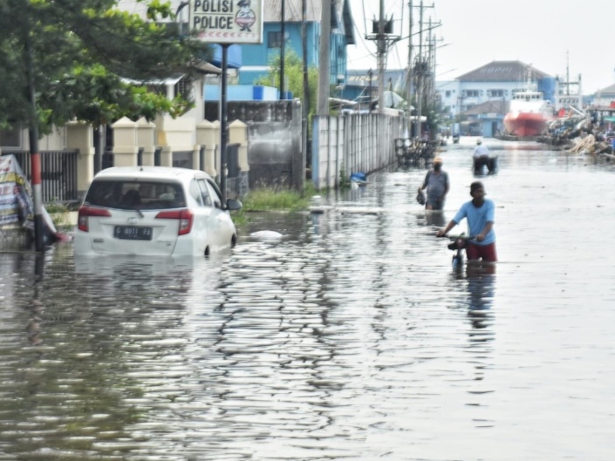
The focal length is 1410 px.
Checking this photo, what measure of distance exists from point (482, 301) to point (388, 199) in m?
25.5

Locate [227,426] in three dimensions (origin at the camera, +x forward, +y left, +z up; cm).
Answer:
(870, 50, -121)

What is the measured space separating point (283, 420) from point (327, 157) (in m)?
38.1

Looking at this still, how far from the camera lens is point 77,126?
89.2ft

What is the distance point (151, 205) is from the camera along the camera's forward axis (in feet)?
63.4

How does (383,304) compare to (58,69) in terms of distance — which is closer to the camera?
(383,304)

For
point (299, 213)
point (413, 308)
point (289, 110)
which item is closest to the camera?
point (413, 308)

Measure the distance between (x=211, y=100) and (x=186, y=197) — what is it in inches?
1188

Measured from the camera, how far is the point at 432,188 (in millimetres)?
31577

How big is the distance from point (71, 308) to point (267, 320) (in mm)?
2321

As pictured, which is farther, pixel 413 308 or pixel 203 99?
pixel 203 99

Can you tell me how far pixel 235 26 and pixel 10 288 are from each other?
48.5 ft

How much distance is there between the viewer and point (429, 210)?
1276 inches

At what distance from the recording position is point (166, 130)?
35.6 metres

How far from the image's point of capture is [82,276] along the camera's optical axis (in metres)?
18.2

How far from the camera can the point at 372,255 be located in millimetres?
22031

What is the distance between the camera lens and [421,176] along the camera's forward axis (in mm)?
61092

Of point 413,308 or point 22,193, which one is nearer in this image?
point 413,308

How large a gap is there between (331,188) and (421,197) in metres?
15.8

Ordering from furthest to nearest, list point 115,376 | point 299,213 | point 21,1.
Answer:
point 299,213, point 21,1, point 115,376

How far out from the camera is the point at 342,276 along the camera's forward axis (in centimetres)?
1859

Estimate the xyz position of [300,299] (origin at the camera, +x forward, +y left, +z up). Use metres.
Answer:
(15.90, 0.08, -0.78)

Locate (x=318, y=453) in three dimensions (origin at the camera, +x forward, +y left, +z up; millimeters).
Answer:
(7937, -64, -1261)
